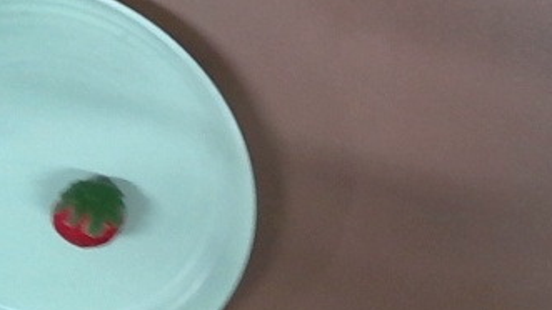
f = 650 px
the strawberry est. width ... 29 mm
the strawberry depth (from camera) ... 282 mm
